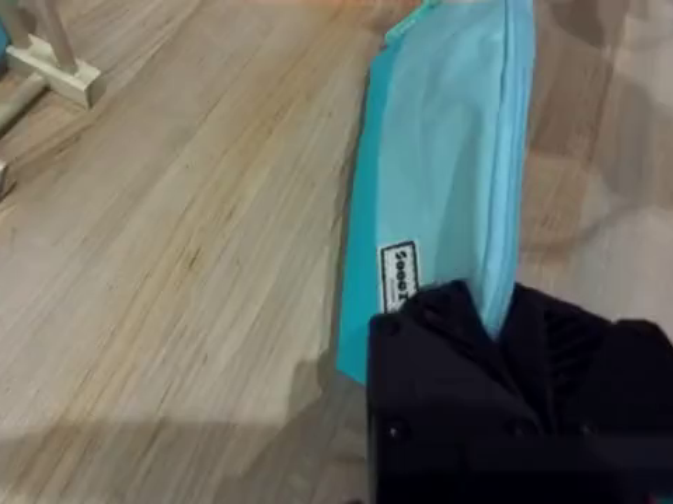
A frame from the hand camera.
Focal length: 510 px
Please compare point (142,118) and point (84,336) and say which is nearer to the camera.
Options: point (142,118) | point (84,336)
point (84,336)

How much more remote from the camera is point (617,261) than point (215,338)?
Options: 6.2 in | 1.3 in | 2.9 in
2.9 in

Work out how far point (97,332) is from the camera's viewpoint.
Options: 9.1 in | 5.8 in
9.1 in

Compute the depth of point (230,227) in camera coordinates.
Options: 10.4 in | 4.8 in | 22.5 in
10.4 in

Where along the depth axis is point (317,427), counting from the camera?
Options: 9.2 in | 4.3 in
9.2 in

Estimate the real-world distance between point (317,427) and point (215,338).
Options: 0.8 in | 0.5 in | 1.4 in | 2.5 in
2.5 in

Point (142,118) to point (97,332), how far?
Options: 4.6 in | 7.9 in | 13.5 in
4.6 in

